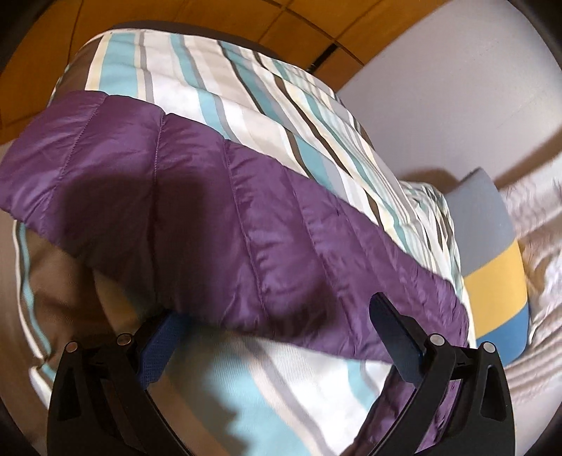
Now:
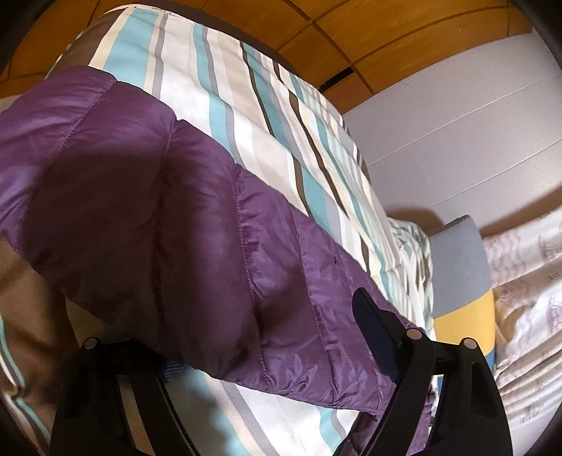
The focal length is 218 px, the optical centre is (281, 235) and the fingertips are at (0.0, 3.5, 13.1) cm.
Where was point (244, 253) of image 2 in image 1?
[238, 211]
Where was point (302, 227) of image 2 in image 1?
[298, 184]
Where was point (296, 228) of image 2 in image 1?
[292, 185]
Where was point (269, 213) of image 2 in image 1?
[262, 175]
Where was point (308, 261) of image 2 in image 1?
[309, 214]
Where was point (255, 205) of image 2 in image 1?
[248, 170]
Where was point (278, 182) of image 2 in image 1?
[273, 151]
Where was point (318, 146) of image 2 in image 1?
[311, 118]
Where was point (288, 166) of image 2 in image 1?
[282, 137]
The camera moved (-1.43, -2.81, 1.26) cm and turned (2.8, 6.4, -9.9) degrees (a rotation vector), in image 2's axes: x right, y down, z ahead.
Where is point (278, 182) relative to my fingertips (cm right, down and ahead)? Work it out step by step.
Match in image 1: (273, 151)
Lens distortion: too large to triangulate
Depth by eye ~ 20.5 cm
Right of the camera ~ -0.4 cm
Down from the camera ~ -5.1 cm
Offset = (right, down, depth) - fingertips = (-0.4, -5.1, 20.5) - (0.0, 3.5, 13.1) = (-0.4, -8.6, 7.4) cm
Between the fingers? no
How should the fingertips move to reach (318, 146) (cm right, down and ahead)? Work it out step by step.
Match in image 1: (311, 118)
Lens distortion: too large to triangulate
Depth by eye ~ 31.4 cm
Right of the camera ~ 5.7 cm
Down from the camera ~ -13.7 cm
Offset = (right, down, depth) - fingertips = (5.7, -13.7, 31.4) - (0.0, 3.5, 13.1) = (5.7, -17.2, 18.3) cm
Between the fingers? no
